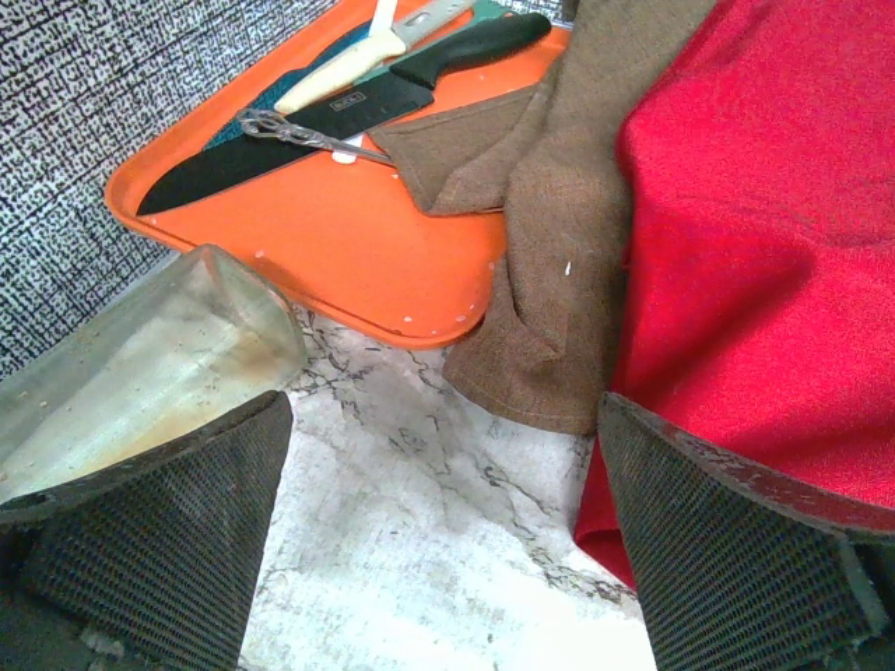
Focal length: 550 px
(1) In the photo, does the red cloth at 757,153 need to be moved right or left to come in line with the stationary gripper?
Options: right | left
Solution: left
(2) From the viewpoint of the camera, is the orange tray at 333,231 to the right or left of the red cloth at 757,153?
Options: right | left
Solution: left
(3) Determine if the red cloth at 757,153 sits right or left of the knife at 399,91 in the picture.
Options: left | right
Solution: right
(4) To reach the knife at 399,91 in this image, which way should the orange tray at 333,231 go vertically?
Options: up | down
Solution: up
